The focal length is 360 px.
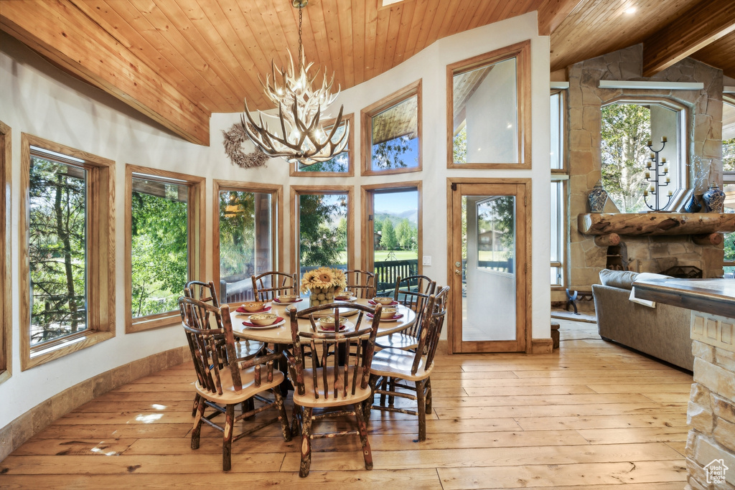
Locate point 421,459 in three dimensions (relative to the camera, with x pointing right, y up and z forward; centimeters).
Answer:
(32, -125, 210)

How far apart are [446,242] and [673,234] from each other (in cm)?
555

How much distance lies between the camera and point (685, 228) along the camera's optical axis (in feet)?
21.3

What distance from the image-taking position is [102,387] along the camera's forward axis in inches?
119

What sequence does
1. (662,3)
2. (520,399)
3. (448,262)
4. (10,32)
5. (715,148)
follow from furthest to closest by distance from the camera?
(715,148), (662,3), (448,262), (520,399), (10,32)

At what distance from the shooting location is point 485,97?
167 inches

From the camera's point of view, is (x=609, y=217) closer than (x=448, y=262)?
No

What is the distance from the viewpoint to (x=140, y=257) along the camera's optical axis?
3576mm

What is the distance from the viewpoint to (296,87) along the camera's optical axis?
2670 millimetres

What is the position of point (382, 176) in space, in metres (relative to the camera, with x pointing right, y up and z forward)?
(0.18, 0.86, 4.50)

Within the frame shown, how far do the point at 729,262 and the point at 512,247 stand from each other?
650 centimetres

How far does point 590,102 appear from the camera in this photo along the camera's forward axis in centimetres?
688

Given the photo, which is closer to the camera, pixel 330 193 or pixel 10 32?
pixel 10 32

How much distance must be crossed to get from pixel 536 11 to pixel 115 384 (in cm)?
566

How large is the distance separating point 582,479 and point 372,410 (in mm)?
1397

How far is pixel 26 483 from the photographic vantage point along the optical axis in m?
1.91

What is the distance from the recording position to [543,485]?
74.0 inches

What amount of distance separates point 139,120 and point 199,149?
2.25 feet

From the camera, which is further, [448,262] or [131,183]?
[448,262]

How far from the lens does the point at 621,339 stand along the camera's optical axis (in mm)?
4277

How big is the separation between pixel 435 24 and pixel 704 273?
23.5ft

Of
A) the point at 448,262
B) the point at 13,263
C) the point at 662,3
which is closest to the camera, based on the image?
the point at 13,263

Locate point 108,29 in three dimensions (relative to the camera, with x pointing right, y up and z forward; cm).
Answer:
(-176, 146, 245)
